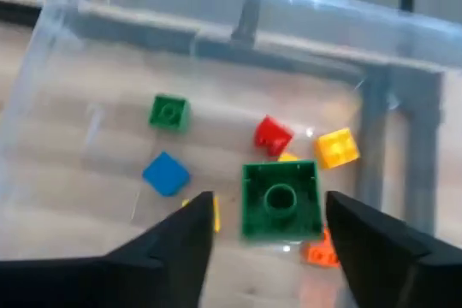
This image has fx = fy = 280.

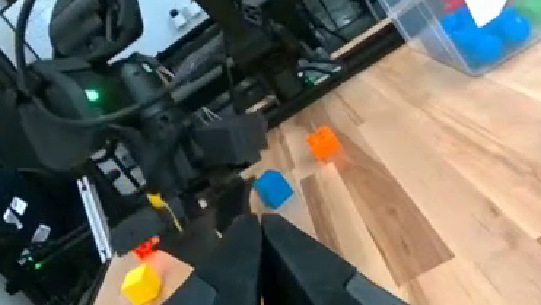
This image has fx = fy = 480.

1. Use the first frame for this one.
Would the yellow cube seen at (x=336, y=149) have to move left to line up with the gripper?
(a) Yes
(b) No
(a)
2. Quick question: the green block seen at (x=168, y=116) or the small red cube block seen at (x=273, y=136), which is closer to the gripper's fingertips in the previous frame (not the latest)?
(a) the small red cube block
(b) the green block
(a)
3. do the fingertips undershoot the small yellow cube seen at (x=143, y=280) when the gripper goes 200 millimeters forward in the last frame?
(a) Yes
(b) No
(a)
